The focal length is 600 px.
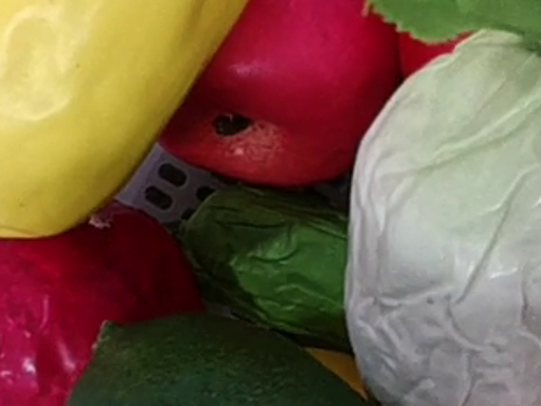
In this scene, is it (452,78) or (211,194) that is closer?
(452,78)

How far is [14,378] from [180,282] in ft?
0.161

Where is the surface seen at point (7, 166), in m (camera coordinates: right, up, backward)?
(-0.046, 0.007, -0.100)

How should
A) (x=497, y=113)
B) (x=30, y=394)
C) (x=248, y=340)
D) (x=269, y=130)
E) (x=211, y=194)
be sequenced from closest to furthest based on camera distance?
1. (x=497, y=113)
2. (x=248, y=340)
3. (x=30, y=394)
4. (x=269, y=130)
5. (x=211, y=194)

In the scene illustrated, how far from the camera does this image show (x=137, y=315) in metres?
0.138

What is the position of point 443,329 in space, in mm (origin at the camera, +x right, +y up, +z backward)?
(26, -18, -85)

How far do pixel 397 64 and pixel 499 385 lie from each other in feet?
0.295

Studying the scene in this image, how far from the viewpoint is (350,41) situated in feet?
0.474

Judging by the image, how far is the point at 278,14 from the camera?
0.461ft

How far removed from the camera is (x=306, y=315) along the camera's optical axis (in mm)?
170

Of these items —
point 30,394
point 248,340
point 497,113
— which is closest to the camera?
point 497,113

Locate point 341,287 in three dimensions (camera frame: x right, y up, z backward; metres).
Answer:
(0.020, -0.023, -0.167)

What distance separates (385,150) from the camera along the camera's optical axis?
0.089m

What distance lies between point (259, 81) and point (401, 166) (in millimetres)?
66

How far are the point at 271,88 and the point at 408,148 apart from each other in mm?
66

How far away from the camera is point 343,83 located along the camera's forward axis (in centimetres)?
14.8

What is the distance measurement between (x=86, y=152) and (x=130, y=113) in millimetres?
10

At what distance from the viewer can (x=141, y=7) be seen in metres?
0.089

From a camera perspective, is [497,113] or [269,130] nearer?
[497,113]

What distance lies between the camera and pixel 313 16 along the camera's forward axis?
0.142 metres

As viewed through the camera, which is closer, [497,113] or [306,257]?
[497,113]

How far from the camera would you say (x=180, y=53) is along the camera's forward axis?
9.8 cm
